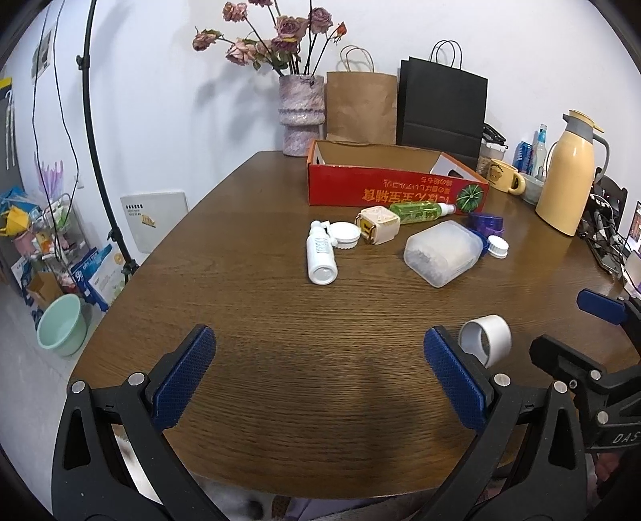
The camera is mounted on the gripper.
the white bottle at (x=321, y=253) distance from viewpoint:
0.247 meters
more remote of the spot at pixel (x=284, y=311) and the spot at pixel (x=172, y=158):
The spot at pixel (x=172, y=158)
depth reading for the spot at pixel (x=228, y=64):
0.581 meters
